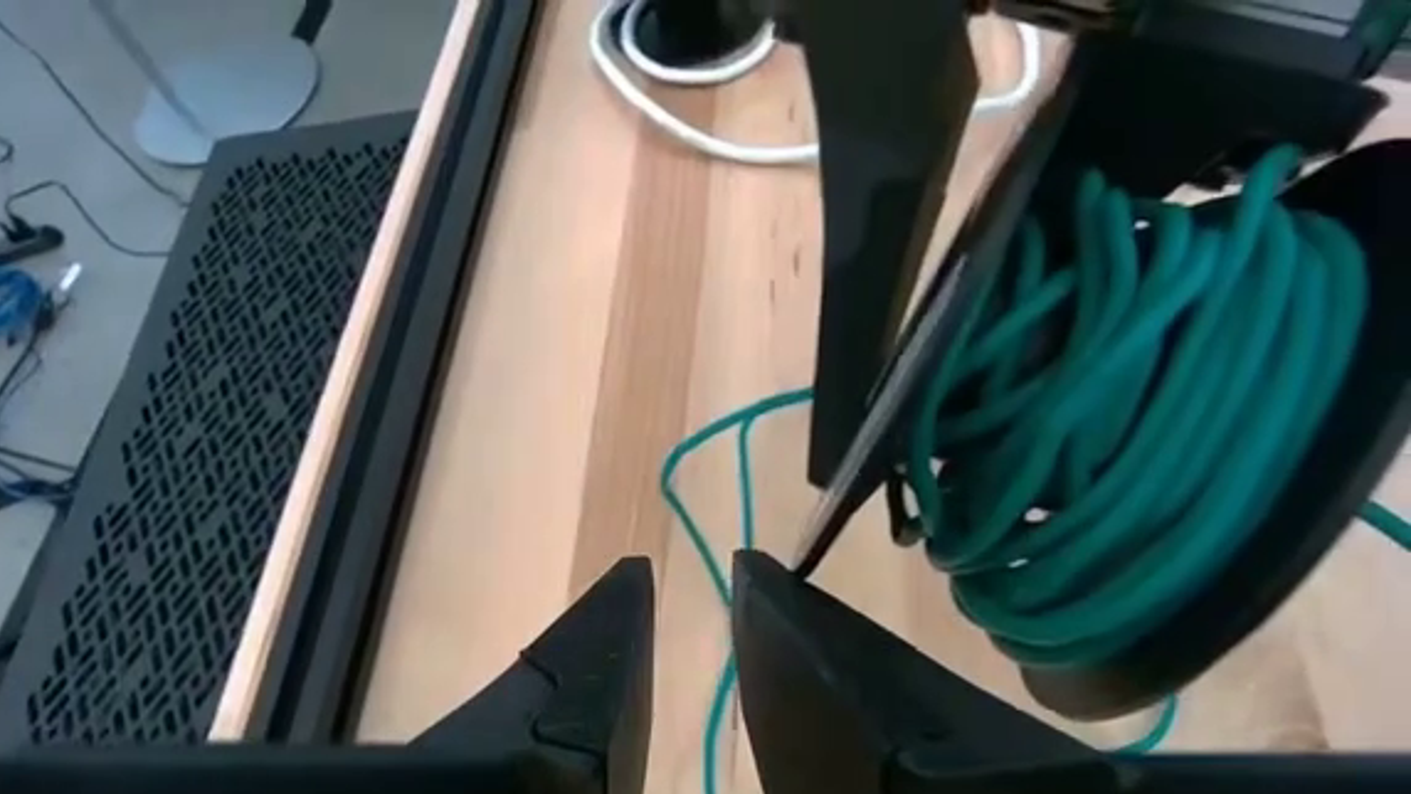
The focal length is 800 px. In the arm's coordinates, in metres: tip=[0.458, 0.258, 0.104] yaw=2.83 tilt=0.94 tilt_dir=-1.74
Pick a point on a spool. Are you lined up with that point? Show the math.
Spool: pixel (1116, 393)
Spot straight below the gripper: (750, 752)
Offset right in the image: about 0.044 m
Offset up in the image: about 0.001 m
Image right, in the arm's axes = (cos(yaw), sin(yaw)) = (cos(2.83), sin(2.83)) = (-0.952, 0.307)
Image up, in the arm's axes = (-sin(yaw), cos(yaw)) = (-0.307, -0.952)
Move = offset right * image right + offset up * image up = 0.044 * (-0.952, 0.307) + 0.001 * (-0.307, -0.952) = (-0.042, 0.013) m
Goal = tip + move = (0.458, 0.258) + (-0.042, 0.013) = (0.416, 0.271) m
Length of the move = sqrt((-0.042)^2 + 0.013^2) = 0.044 m
Lined up (within 0.02 m)? 0.044 >= 0.02, so no
